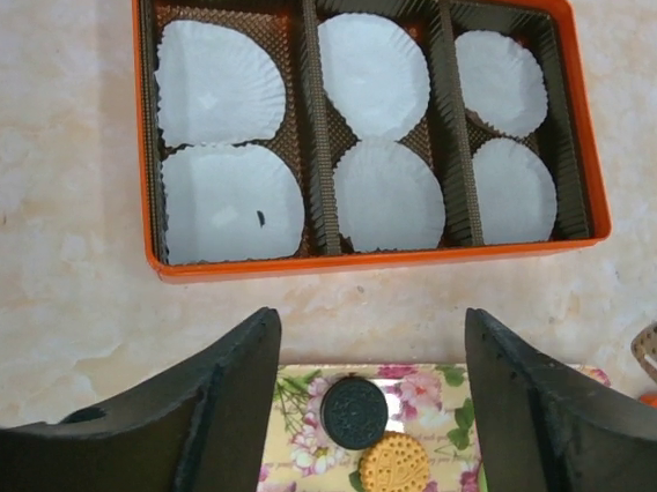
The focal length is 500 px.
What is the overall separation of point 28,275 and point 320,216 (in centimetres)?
17.7

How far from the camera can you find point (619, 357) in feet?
1.336

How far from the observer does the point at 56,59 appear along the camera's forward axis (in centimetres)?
33.6

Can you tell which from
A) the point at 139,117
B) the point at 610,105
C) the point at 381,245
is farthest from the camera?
the point at 610,105

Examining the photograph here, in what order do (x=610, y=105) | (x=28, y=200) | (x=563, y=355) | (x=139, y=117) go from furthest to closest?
(x=610, y=105) → (x=563, y=355) → (x=28, y=200) → (x=139, y=117)

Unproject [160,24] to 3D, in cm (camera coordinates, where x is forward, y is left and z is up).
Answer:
(35.2, 11.4, 15.1)

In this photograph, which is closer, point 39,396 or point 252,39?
point 39,396

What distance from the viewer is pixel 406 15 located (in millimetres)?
382

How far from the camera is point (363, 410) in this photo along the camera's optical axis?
330mm

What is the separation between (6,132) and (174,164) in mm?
99

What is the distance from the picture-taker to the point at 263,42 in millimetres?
374

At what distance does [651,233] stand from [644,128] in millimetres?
105

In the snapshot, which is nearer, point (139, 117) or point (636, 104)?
point (139, 117)

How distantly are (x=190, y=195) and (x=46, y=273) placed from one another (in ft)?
0.315

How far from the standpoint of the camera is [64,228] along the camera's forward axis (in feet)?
1.047

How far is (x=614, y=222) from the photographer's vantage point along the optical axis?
1.414 feet

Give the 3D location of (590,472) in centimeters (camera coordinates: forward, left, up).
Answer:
(6.0, -3.3, -2.9)

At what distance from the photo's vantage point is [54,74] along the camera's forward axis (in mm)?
334

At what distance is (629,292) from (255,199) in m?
0.335

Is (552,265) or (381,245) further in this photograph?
(552,265)

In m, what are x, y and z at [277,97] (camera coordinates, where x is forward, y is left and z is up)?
(0.361, 0.036, 0.105)

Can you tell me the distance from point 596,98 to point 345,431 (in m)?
0.376

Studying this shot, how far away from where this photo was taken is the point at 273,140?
0.362 metres
